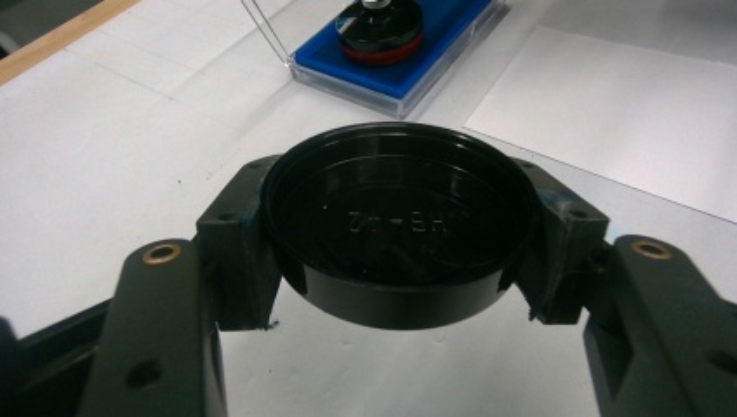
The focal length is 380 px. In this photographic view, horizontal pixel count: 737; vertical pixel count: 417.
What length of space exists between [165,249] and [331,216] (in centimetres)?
4.1

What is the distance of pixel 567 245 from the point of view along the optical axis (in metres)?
0.08

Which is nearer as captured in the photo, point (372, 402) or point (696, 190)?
point (372, 402)

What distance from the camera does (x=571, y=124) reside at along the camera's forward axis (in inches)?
7.83

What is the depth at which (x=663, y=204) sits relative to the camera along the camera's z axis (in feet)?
0.55

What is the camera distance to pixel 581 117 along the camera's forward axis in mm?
200

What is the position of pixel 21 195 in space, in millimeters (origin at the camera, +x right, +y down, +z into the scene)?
(-208, -8, 224)

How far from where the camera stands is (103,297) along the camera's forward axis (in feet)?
0.58

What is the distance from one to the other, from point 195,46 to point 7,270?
0.644 feet

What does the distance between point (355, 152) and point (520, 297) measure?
91mm

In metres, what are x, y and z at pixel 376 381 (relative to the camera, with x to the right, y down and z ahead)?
(0.003, 0.065, 0.141)

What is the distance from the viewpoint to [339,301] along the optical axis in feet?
0.25

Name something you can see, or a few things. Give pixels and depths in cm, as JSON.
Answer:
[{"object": "round black cap", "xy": [398, 226], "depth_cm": 10.0}]

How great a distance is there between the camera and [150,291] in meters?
0.07

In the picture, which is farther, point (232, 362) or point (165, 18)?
point (165, 18)

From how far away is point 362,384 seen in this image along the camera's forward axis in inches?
5.55

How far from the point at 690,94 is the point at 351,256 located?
0.22m
